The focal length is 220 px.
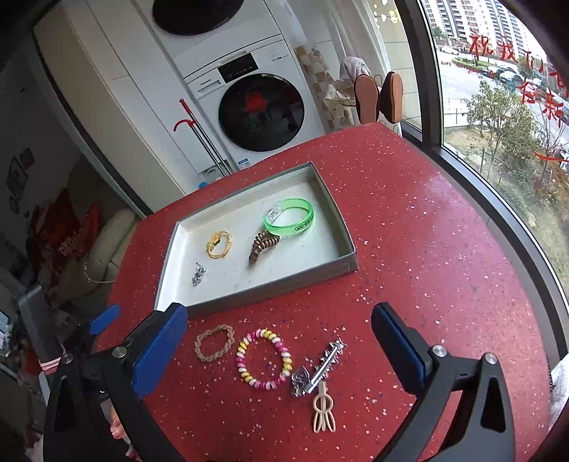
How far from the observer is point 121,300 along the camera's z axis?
398mm

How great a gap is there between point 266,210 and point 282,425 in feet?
1.04

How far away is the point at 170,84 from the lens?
2.864 ft

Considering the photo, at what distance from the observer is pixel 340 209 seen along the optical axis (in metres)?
0.31

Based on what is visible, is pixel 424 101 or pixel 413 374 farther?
pixel 424 101

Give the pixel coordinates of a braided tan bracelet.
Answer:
(203,347)

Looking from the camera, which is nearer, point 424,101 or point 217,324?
point 217,324

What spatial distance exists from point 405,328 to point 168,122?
142.1 cm

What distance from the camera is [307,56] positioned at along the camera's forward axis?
898mm

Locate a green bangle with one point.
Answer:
(295,226)

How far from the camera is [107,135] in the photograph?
0.75 meters

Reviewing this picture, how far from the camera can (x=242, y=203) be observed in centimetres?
40.0

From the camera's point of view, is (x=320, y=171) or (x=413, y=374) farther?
(x=320, y=171)

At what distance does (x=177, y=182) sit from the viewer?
1.07 m

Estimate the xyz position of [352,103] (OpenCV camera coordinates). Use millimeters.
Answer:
(333, -630, 810)

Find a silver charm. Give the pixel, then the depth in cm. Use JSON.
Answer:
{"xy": [301, 380], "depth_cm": 18.3}

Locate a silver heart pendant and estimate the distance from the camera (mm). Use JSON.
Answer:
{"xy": [197, 274], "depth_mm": 329}

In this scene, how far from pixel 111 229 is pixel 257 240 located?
112.0 centimetres

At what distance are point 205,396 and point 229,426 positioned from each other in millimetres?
51

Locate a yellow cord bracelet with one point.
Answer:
(213,245)

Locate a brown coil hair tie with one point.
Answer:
[261,245]

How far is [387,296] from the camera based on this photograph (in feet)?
0.68

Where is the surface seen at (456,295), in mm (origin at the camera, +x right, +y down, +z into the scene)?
(187, 56, 170)
